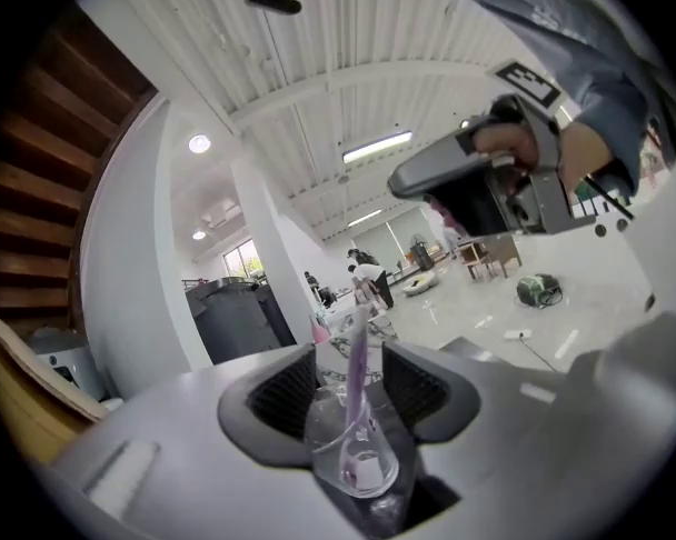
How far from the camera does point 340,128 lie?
1808mm

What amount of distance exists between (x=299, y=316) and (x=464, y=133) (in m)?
1.295

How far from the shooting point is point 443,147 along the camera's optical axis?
8.6 centimetres

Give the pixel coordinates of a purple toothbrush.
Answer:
(355, 349)

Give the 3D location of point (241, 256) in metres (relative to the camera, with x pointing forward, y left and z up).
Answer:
(4.204, 2.611, 0.363)

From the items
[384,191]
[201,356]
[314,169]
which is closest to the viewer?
[201,356]

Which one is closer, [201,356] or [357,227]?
[201,356]

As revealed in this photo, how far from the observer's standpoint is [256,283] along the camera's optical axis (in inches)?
42.19

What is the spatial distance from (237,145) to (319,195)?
181.1 centimetres

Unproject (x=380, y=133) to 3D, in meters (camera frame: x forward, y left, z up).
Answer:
(2.175, -0.675, 2.184)

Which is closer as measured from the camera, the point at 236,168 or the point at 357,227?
the point at 236,168

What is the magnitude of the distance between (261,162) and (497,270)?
3968 millimetres

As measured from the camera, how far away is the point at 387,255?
442.8 cm

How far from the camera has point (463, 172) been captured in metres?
0.085

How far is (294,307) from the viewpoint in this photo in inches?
48.84

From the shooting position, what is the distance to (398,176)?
0.109 meters

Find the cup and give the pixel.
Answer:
[358,460]

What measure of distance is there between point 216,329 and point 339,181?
2.584 meters

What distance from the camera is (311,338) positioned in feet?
4.000
